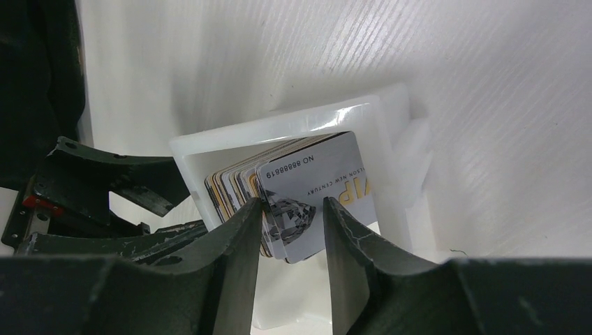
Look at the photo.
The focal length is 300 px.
Which is at less depth: the spot at pixel 70,102 or the spot at pixel 197,99? Return JSON.
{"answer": "spot at pixel 197,99"}
In the actual world, the spot at pixel 176,47 is how far from the spot at pixel 109,188? Measure in cm. Return JSON.
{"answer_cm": 12.4}
Need depth of the spot at pixel 331,259 from the camera. Measure in cm. Return JSON.
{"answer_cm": 11.2}
